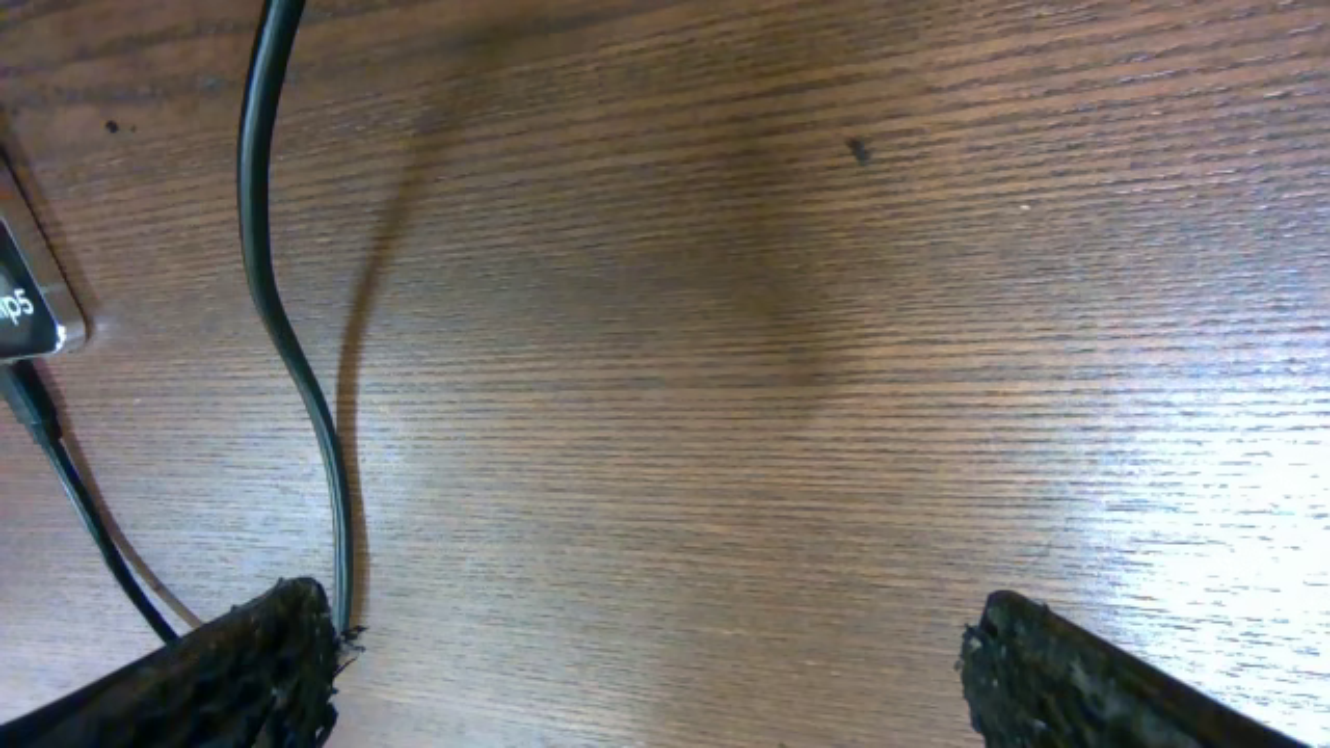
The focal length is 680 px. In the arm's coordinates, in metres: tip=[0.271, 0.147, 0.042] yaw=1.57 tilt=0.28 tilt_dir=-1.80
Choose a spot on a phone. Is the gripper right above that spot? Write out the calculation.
Phone: at (44, 329)
Where the gripper would land: (729, 448)
Offset right in the picture ≈ -0.187 m
Offset up in the picture ≈ 0.013 m
Picture right, in the arm's axes = (cos(yaw), sin(yaw)) = (cos(1.57), sin(1.57)) = (0.001, 1.000)
Picture up, in the arm's axes = (-sin(yaw), cos(yaw)) = (-1.000, 0.001)
Move = offset right × picture right + offset up × picture up = -0.187 × (0.001, 1.000) + 0.013 × (-1.000, 0.001) = (-0.013, -0.187) m
New position = tip + move = (0.271, 0.147) + (-0.013, -0.187) = (0.258, -0.040) m
Distance to move = √((-0.013)² + (-0.187)²) = 0.187 m
Lined up (within 0.02 m)? 0.187 ≥ 0.02, so no
